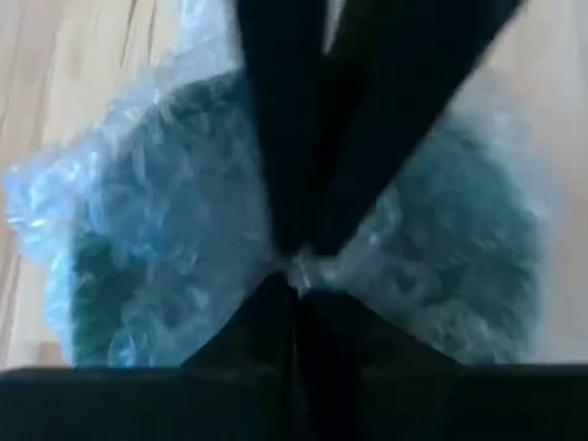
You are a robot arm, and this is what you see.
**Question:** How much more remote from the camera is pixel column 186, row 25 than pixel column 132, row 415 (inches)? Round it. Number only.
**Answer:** 6

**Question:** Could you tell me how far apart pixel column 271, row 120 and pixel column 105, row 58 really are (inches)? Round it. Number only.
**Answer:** 6

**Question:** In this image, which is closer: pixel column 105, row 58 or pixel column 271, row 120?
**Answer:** pixel column 271, row 120

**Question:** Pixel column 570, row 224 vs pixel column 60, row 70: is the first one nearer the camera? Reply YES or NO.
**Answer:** NO

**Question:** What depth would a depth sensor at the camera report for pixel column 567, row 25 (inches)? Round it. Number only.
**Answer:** 9

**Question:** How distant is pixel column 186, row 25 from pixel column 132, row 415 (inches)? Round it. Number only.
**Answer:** 8

